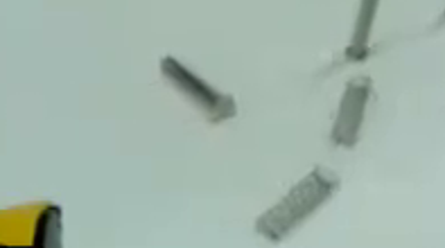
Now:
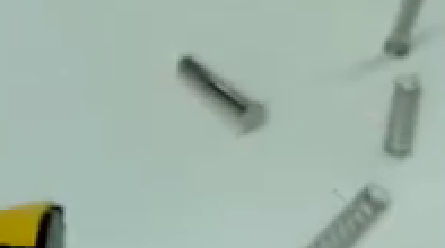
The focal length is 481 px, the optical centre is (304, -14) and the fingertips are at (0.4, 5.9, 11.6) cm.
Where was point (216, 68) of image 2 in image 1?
[193, 64]
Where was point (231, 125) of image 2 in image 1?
[204, 115]
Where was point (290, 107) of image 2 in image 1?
[257, 100]
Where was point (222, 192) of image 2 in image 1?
[193, 172]
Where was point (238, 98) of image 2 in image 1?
[211, 91]
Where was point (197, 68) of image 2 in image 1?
[178, 65]
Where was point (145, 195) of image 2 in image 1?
[128, 173]
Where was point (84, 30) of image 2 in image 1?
[80, 35]
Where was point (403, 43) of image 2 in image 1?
[362, 49]
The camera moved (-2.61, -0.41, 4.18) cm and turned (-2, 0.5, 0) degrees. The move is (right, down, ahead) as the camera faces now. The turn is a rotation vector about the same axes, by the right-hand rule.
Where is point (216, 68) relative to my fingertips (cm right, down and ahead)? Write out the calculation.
Same point in image 1: (193, 64)
Lens distortion: small
Corrected for the turn = (193, 64) rotated by (2, -0.5, 0) degrees = (189, 47)
Disparity in x = 189 - 216 = -27 px
Pixels from centre = 189 - 304 = -115 px
Depth = (focal length * move right - pixels from centre * move ahead) / disparity = (481 * (-2.61) - (-115) * 4.18) / (-27) = (-1255.41 - (-480.7)) / (-27) = -774.71 / (-27) = 28.7 cm
Right of the camera = (x - centre x) * depth / focal length = (216 - 304) * 28.7 / 481 = -5.3 cm
Down from the camera = (y - centre y) * depth / focal length = (68 - (-14)) * 28.7 / 481 = 4.9 cm
Offset = (right, down, depth) - fingertips = (-5.3, 4.9, 28.7) - (0.4, 5.9, 11.6) = (-5.7, -1.0, 17.1) cm
Between the fingers? no
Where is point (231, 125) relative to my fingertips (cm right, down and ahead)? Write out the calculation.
Same point in image 1: (204, 115)
Lens distortion: too large to triangulate
Depth ≈ 25.2 cm
Right of the camera ≈ -4.0 cm
Down from the camera ≈ 7.6 cm
Offset = (right, down, depth) - fingertips = (-4.0, 7.6, 25.2) - (0.4, 5.9, 11.6) = (-4.4, 1.7, 13.6) cm
Between the fingers? no
